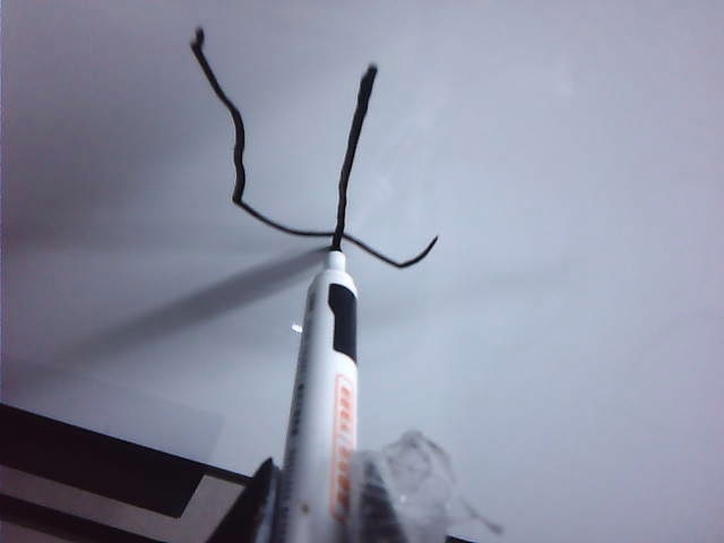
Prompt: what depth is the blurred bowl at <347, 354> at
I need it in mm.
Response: not in frame

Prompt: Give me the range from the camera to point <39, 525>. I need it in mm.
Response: 328

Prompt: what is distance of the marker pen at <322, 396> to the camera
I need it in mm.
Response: 115

